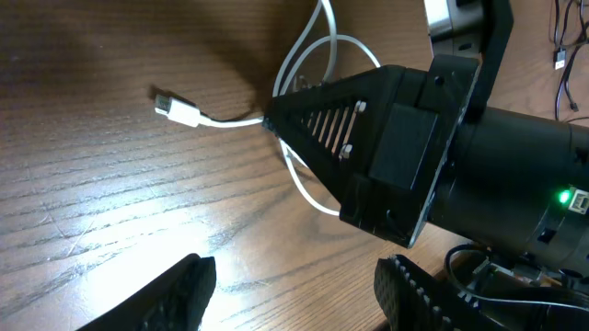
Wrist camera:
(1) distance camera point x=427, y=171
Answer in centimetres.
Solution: 9.0
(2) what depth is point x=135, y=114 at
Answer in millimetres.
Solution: 150
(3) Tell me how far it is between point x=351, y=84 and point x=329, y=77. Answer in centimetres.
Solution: 9.7
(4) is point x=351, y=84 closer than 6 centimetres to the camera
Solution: No
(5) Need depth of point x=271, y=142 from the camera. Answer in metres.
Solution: 0.200
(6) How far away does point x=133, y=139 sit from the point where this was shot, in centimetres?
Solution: 15.2
